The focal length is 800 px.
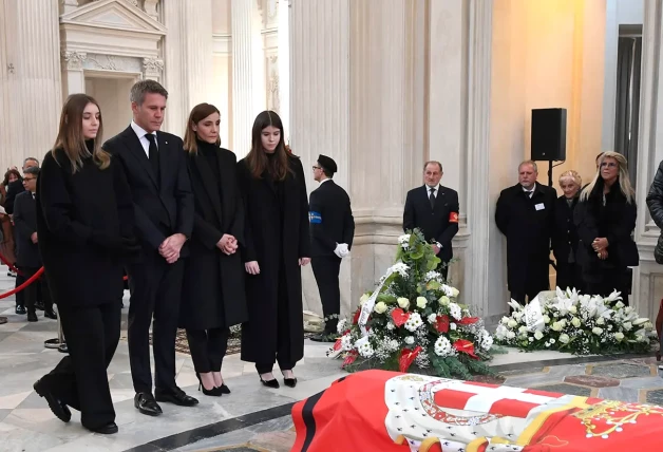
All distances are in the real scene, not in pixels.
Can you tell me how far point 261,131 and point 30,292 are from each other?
4.80 meters

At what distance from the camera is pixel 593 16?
9805mm

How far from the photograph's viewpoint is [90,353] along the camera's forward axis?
4.42 m

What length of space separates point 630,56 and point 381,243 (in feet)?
23.5

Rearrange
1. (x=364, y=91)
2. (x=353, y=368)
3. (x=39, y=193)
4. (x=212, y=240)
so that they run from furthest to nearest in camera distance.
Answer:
1. (x=364, y=91)
2. (x=353, y=368)
3. (x=212, y=240)
4. (x=39, y=193)

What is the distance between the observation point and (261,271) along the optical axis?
5465mm

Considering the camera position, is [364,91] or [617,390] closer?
[617,390]

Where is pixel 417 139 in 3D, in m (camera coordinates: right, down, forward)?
(0.94, -0.94, 8.78)

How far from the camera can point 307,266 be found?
8.84 meters

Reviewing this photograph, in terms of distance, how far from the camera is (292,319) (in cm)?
552

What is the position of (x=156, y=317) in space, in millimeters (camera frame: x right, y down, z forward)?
(-1105, 578, 5078)

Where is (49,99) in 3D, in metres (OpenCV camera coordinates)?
(-5.64, -2.52, 16.03)

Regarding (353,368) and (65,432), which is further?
(353,368)

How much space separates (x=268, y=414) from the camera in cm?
502

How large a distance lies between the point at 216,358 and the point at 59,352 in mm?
2521

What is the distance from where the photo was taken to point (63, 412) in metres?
4.71

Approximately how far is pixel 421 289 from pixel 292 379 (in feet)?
3.93

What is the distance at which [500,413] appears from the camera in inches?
111

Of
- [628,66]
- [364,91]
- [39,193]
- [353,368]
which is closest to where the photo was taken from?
[39,193]

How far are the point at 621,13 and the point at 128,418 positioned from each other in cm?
1062

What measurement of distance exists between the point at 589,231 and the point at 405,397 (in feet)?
15.4

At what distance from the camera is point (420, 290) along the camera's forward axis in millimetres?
6094
